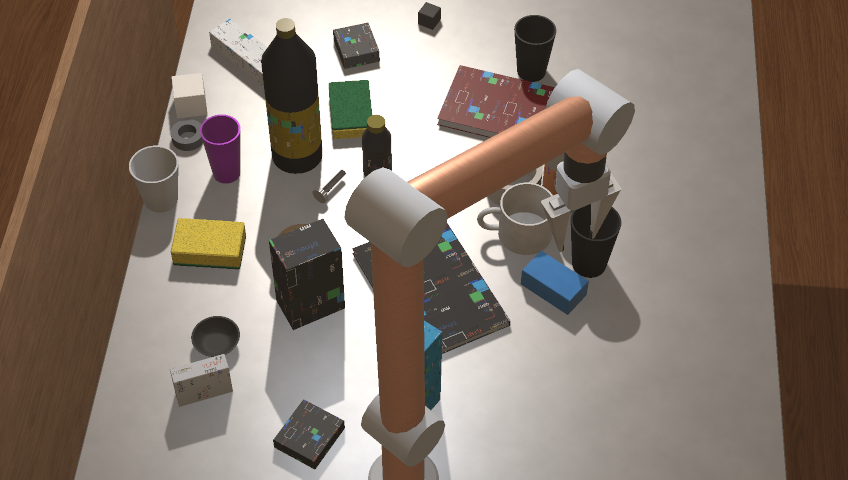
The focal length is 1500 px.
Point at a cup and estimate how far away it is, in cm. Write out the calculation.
Position in the image: (156, 177)
Edges: (153, 146), (153, 211)
Apparent size = 211 - 146 = 65 px
Real size ≈ 10.8 cm
Depth = focal length * real size / apparent size = 1500 * 10.8 / 65 = 249.2 cm
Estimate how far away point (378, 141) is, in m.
2.482
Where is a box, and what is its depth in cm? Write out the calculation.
Position in the image: (356, 45)
Edges: (337, 49), (375, 41)
Apparent size = sqrt((375 - 337)^2 + (49 - 41)^2) = 39 px
Real size ≈ 6.9 cm
Depth = focal length * real size / apparent size = 1500 * 6.9 / 39 = 265.4 cm
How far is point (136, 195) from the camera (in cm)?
304.3
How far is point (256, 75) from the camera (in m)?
2.680
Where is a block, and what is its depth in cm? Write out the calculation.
Position in the image: (554, 282)
Edges: (527, 265), (581, 300)
Apparent size = sqrt((581 - 527)^2 + (300 - 265)^2) = 64 px
Real size ≈ 10.4 cm
Depth = focal length * real size / apparent size = 1500 * 10.4 / 64 = 243.8 cm
